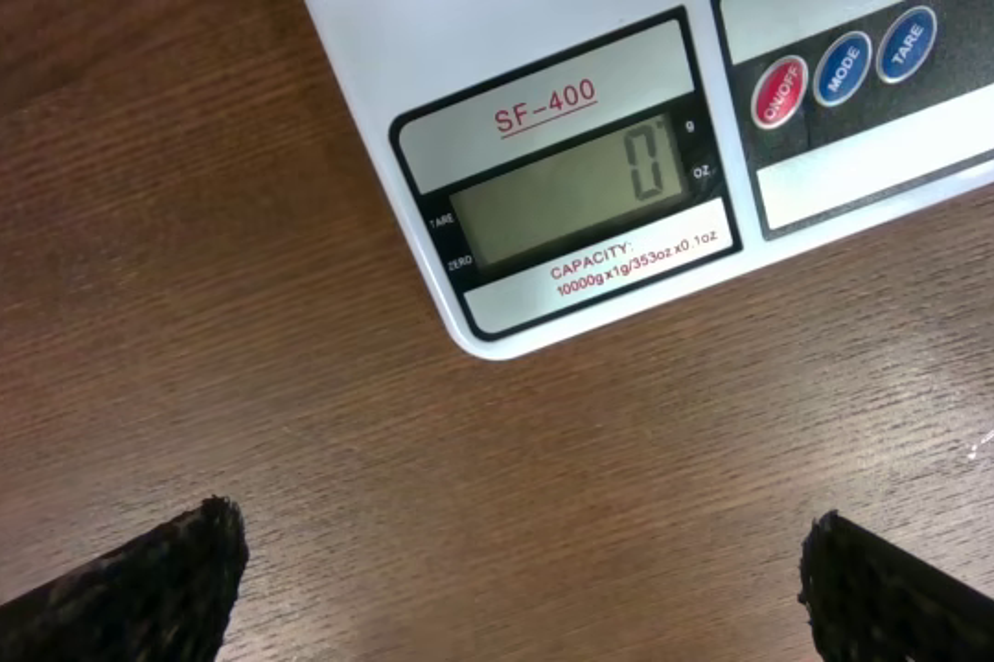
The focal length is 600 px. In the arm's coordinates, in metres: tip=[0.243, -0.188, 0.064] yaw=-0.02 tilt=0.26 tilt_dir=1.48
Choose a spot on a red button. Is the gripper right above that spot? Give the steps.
Red button: at (781, 89)
Where the gripper would land: (526, 399)
Offset right in the picture: about 0.056 m
Offset up in the picture: about 0.079 m
Picture right, in the arm's axes = (cos(yaw), sin(yaw)) = (cos(-0.02), sin(-0.02)) = (1.000, -0.020)
Picture up, in the arm's axes = (-sin(yaw), cos(yaw)) = (0.020, 1.000)
Move = offset right * picture right + offset up * picture up = 0.056 * (1.000, -0.020) + 0.079 * (0.020, 1.000) = (0.058, 0.078) m
Goal = tip + move = (0.243, -0.188) + (0.058, 0.078) = (0.301, -0.110) m
Distance to move = sqrt(0.058^2 + 0.078^2) = 0.097 m
Lined up (within 0.02 m)? 0.097 >= 0.02, so no
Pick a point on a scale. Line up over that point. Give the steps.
Scale: at (630, 146)
Where the gripper would land: (526, 399)
Offset right in the picture: about 0.023 m
Offset up in the picture: about 0.066 m
Picture right, in the arm's axes = (cos(yaw), sin(yaw)) = (cos(-0.02), sin(-0.02)) = (1.000, -0.020)
Picture up, in the arm's axes = (-sin(yaw), cos(yaw)) = (0.020, 1.000)
Move = offset right * picture right + offset up * picture up = 0.023 * (1.000, -0.020) + 0.066 * (0.020, 1.000) = (0.024, 0.066) m
Goal = tip + move = (0.243, -0.188) + (0.024, 0.066) = (0.267, -0.122) m
Distance to move = sqrt(0.024^2 + 0.066^2) = 0.070 m
Lined up to begin with (within 0.02 m)? 0.070 >= 0.02, so no
